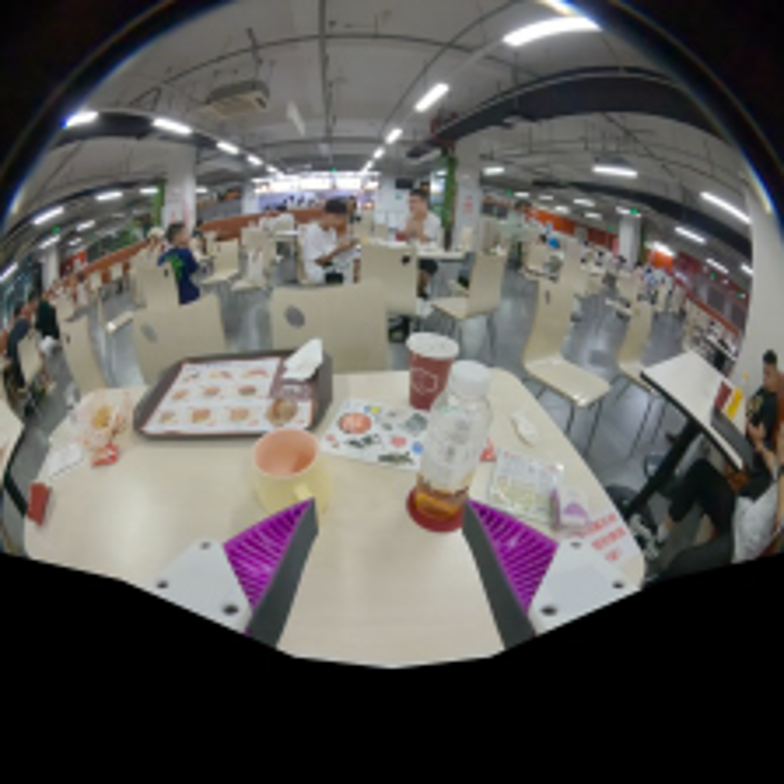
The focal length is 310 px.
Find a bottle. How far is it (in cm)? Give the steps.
Location: (456, 439)
Opposite edges: (425, 437), (480, 449)
Apparent size = √((480 − 425)² + (449 − 437)²) = 56 px
True size ≈ 5.7 cm
Distance = focal length × true size / apparent size = 310 × 5.7 / 56 = 31.6 cm
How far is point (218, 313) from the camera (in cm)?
78.3
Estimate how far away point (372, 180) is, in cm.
650.6
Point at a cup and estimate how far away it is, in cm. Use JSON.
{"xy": [435, 358], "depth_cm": 49.9}
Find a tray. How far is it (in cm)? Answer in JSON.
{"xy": [320, 386], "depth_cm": 56.4}
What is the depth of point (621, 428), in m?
1.783
